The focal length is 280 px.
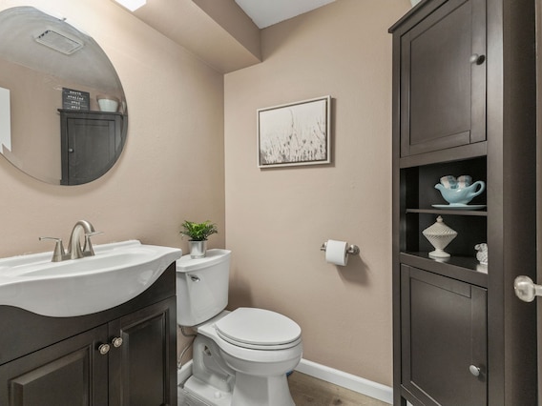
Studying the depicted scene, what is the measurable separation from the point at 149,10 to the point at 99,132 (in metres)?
0.69

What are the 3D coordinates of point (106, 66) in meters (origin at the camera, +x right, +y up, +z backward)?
(-0.80, 0.66, -1.32)

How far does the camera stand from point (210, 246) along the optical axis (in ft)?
6.44

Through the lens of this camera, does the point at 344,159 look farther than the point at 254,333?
Yes

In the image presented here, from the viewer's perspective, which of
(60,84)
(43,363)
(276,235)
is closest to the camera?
(43,363)

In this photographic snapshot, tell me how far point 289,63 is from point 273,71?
0.12 m

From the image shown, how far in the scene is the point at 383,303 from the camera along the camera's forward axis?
1.61 metres

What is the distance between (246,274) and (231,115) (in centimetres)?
119

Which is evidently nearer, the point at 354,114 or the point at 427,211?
the point at 427,211

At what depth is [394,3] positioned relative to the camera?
60.5 inches

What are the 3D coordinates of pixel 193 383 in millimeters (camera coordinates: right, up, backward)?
(-458, -1060, -1613)

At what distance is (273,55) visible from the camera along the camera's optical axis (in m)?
1.91

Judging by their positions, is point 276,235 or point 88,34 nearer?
point 88,34

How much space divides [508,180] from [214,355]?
60.6 inches

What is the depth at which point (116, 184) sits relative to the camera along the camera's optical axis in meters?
1.37

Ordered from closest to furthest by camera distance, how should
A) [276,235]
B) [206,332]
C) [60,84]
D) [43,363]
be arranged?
[43,363] → [60,84] → [206,332] → [276,235]

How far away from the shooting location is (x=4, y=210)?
985 mm

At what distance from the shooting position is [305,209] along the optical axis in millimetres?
1820

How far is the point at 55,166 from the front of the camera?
1.14m

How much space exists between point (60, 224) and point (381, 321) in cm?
169

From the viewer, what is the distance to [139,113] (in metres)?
1.47

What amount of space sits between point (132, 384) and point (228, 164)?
4.77ft

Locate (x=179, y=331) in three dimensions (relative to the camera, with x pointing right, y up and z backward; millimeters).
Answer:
(-555, -778, -1664)
